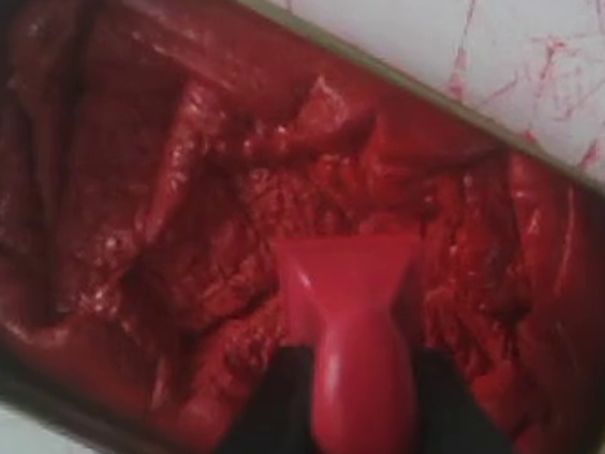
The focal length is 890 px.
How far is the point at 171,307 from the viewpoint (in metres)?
0.172

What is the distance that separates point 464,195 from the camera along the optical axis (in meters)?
0.170

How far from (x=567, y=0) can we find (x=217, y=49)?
69mm

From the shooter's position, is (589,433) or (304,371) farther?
(589,433)

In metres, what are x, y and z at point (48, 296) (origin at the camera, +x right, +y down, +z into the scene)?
(-0.047, 0.013, 0.170)

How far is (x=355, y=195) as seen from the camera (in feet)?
0.561

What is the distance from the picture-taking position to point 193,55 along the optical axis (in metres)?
0.170

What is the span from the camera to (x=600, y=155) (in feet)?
0.579

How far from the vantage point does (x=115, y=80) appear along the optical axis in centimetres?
17.3

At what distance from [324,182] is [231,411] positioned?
0.047 metres

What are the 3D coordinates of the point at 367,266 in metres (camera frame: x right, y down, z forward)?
(0.009, 0.005, 0.116)

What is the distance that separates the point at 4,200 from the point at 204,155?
38 millimetres

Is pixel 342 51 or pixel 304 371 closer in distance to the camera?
pixel 304 371

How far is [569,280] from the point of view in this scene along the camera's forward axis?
0.168 metres

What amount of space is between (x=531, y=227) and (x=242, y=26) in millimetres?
67

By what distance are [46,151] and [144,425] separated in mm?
54

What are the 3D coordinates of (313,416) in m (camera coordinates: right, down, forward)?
(0.001, 0.022, 0.102)

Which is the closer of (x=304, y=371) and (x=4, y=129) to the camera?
(x=304, y=371)

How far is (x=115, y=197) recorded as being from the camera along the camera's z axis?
17.2 centimetres

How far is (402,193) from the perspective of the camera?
0.170 m

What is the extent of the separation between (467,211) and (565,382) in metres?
0.038
